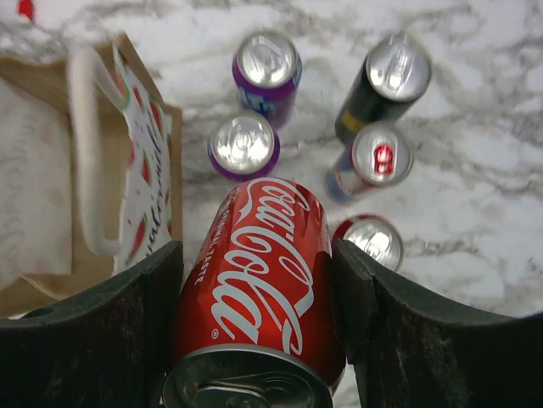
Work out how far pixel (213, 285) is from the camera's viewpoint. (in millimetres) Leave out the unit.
111
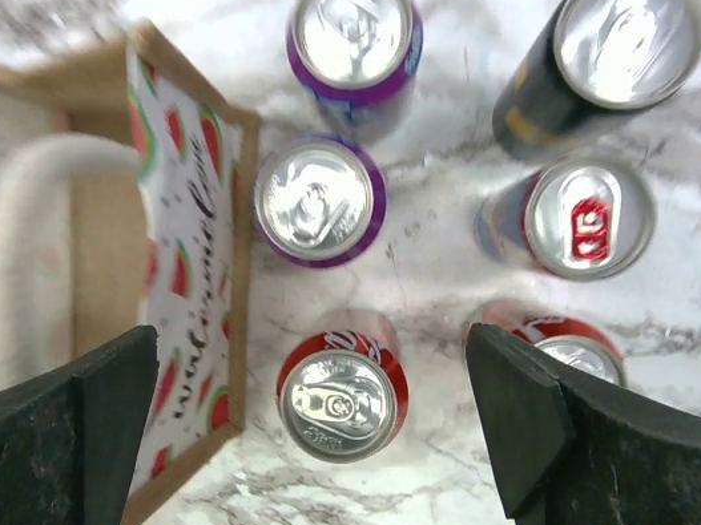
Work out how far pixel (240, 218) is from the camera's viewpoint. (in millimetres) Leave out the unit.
341
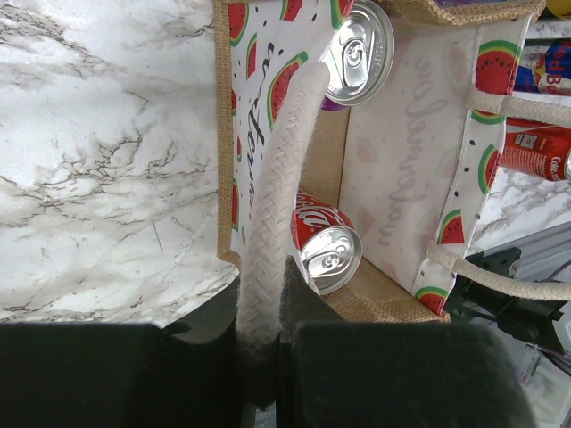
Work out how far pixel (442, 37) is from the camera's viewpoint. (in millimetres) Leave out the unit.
230
